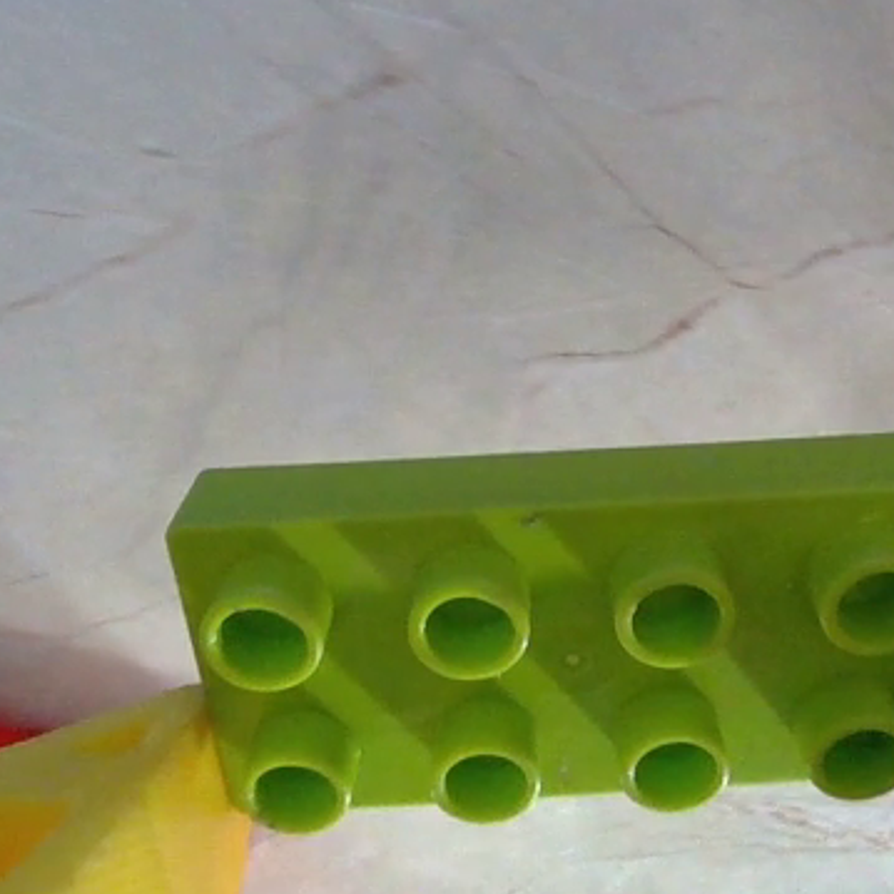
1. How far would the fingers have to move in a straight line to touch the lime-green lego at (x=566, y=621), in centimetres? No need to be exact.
2 centimetres
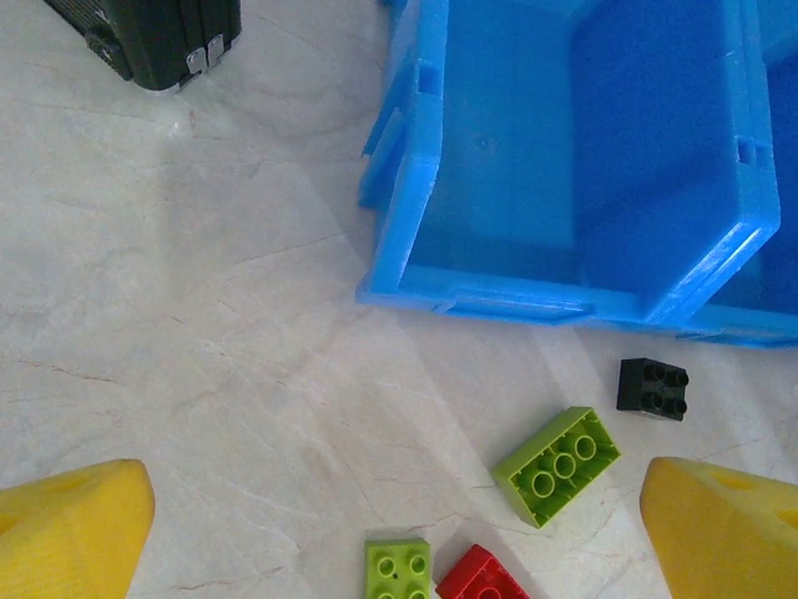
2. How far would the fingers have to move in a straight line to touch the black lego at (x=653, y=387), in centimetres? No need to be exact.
25 centimetres
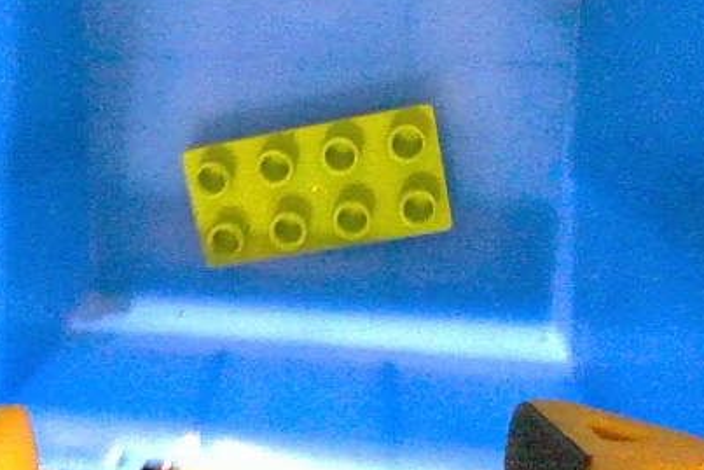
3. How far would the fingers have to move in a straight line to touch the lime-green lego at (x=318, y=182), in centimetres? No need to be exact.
9 centimetres
